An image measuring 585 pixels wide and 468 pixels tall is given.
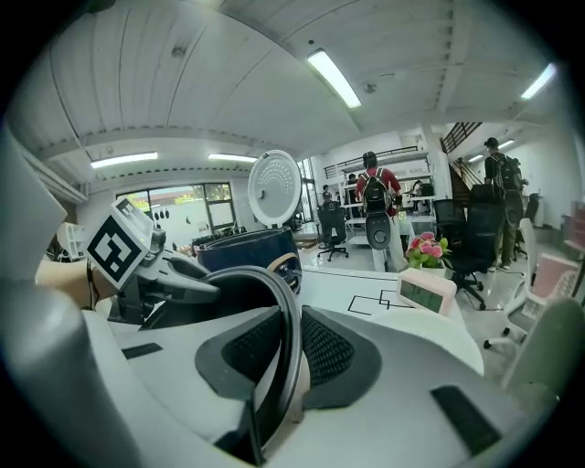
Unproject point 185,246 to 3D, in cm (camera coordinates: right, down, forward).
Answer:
(-317.4, 22.9, 345.7)

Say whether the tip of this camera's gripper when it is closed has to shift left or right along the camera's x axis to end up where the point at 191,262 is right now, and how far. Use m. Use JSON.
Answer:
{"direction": "left", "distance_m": 0.167}

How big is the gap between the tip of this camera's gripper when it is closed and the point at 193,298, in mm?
131

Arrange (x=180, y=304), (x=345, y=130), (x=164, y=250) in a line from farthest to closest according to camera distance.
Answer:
(x=345, y=130), (x=164, y=250), (x=180, y=304)

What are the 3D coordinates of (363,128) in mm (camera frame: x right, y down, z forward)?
(1619, -2547, 2492)

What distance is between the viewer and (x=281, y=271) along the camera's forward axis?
0.985 ft

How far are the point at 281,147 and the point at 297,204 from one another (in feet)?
12.003

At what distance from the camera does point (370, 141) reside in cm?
338.7

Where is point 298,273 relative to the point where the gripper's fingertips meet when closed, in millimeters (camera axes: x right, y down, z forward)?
(20, 36, 235)

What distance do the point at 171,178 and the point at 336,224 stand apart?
4508 mm

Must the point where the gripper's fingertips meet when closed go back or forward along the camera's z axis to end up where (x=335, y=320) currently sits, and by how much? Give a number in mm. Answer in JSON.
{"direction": "back", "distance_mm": 28}

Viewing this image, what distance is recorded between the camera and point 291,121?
7.196 feet

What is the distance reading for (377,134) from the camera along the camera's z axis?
245.8 cm

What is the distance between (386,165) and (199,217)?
204.37 inches

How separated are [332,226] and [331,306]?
2321 mm

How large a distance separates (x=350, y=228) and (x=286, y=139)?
2752 mm

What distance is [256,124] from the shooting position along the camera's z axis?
2.151 m

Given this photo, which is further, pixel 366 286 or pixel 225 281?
pixel 366 286

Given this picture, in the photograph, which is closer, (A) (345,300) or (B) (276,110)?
(A) (345,300)

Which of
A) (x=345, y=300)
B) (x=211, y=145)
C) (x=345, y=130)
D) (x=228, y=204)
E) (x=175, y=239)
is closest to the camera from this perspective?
(x=345, y=300)

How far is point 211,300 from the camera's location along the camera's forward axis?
159mm

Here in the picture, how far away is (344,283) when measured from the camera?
43.4 centimetres

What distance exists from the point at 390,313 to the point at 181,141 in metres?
3.368

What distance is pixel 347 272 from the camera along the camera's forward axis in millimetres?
497

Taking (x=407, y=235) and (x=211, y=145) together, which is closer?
(x=407, y=235)

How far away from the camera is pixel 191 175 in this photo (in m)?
3.306

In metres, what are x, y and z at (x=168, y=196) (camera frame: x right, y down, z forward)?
(-3.561, -1.190, 3.074)
